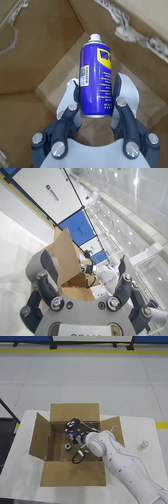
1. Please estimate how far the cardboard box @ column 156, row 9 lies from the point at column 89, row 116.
11.7 centimeters
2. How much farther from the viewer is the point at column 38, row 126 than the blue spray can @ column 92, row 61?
11.8 centimeters
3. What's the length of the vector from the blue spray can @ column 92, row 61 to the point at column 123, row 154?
8.3 centimeters
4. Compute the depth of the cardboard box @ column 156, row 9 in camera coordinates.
7.1 centimeters
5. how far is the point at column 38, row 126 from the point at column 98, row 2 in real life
24.0 centimeters
